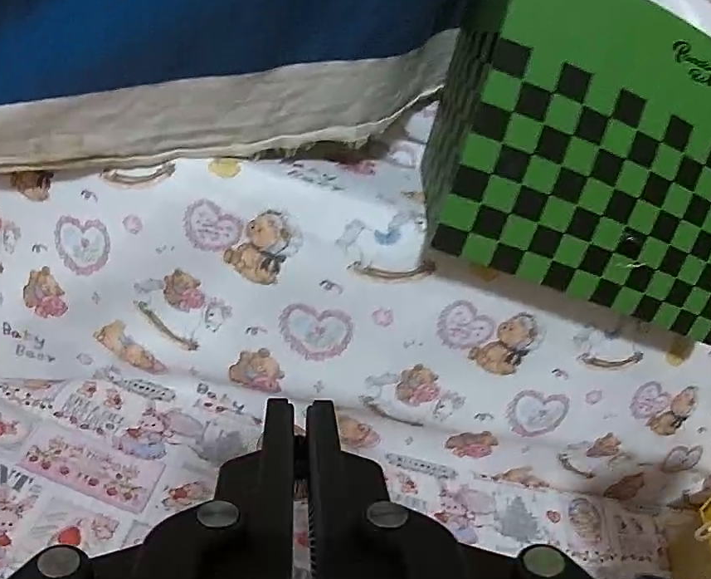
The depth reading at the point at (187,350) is 26.9 cm.
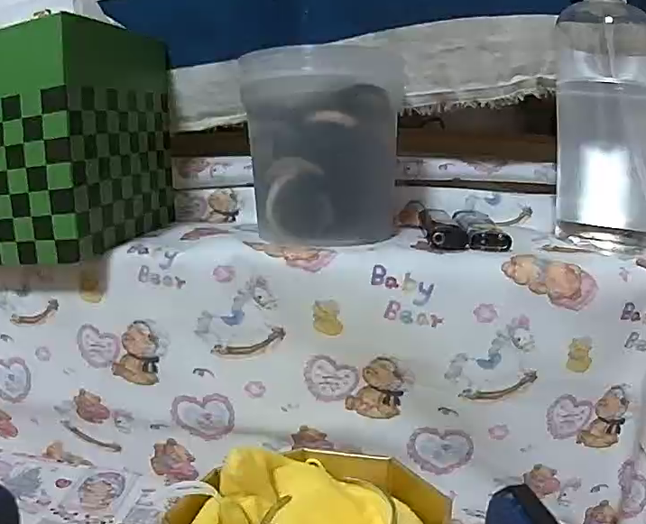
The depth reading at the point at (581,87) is 29.2 cm.
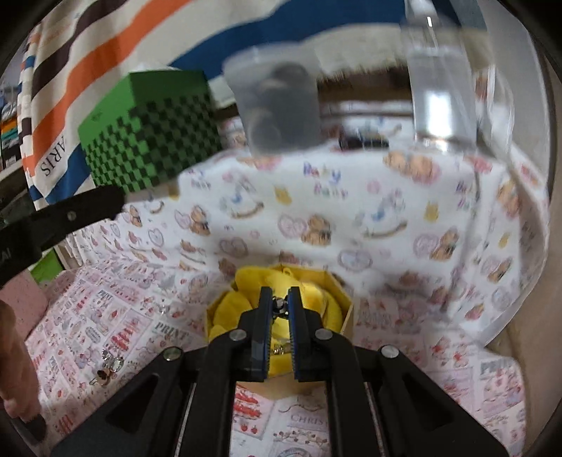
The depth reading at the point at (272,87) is 15.5 cm.
